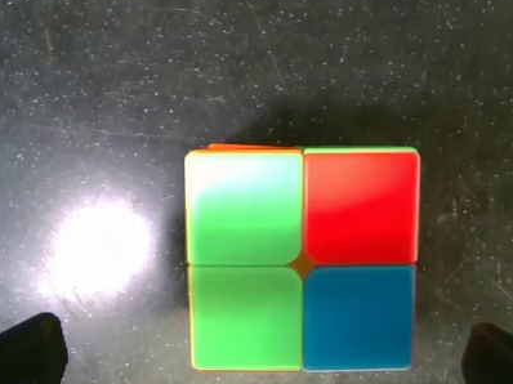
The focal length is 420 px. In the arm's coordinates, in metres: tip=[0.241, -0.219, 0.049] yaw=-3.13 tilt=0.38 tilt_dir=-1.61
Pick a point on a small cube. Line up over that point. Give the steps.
Small cube: at (302, 257)
Spot straight below the gripper: (266, 326)
Offset right in the image ≈ 0.008 m
Offset up in the image ≈ 0.018 m
Image right, in the arm's axes = (cos(yaw), sin(yaw)) = (cos(-3.13), sin(-3.13)) = (-1.000, -0.012)
Image up, in the arm's axes = (-sin(yaw), cos(yaw)) = (0.012, -1.000)
Move = offset right · image right + offset up · image up = 0.008 · (-1.000, -0.012) + 0.018 · (0.012, -1.000) = (-0.008, -0.018) m
New position = tip + move = (0.241, -0.219) + (-0.008, -0.018) = (0.233, -0.237) m
Length of the move = √((-0.008)² + (-0.018)²) = 0.01970 m
Lined up already (within 0.02 m)? 0.01970 < 0.02, so yes
